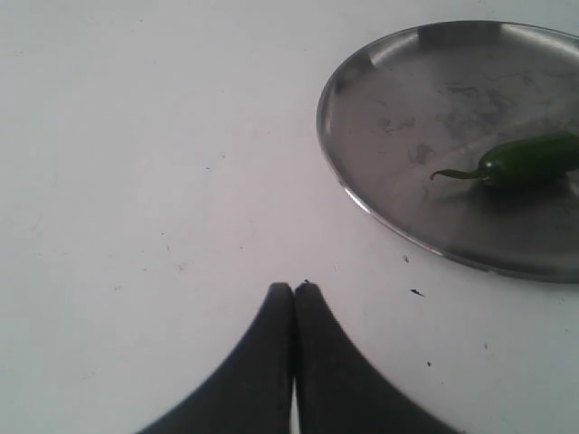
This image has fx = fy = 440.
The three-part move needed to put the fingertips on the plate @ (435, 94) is 0.113m to the right, 0.024m up and 0.253m forward.
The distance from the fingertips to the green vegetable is 0.214m.
